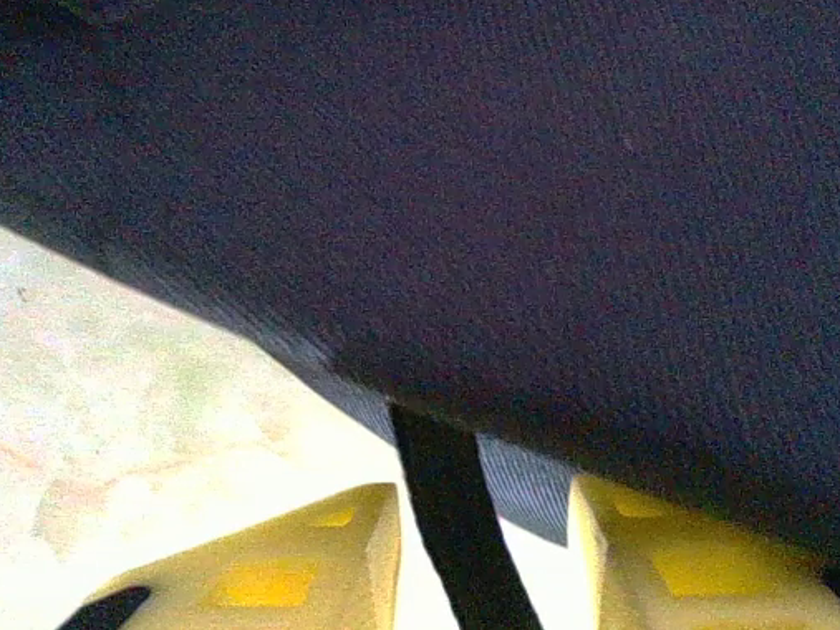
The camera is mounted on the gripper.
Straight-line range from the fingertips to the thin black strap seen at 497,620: 1.6 cm.
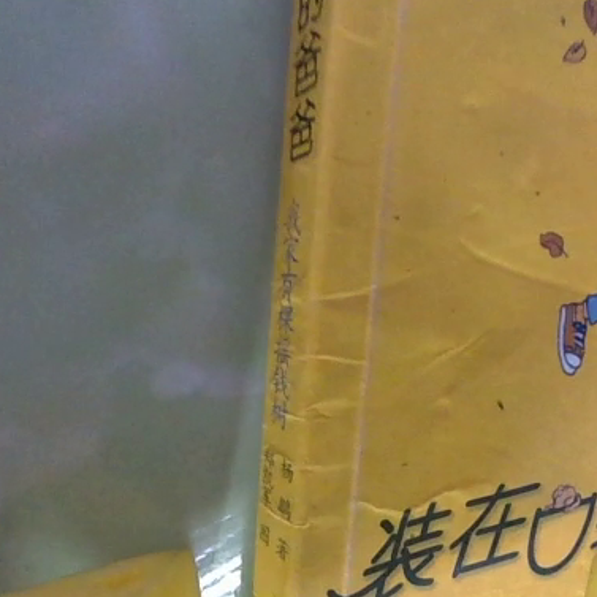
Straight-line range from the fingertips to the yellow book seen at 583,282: 5.0 cm.
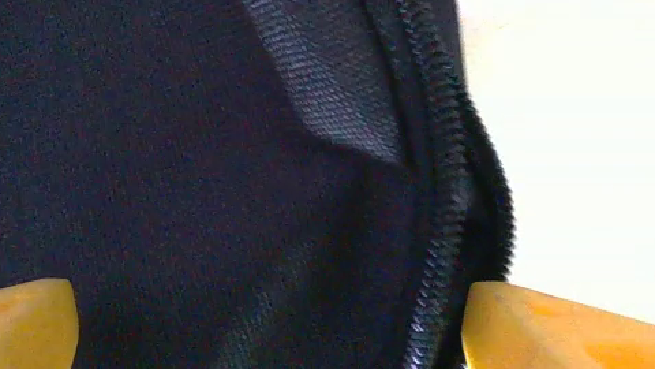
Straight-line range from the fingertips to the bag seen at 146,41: 7.1 cm.
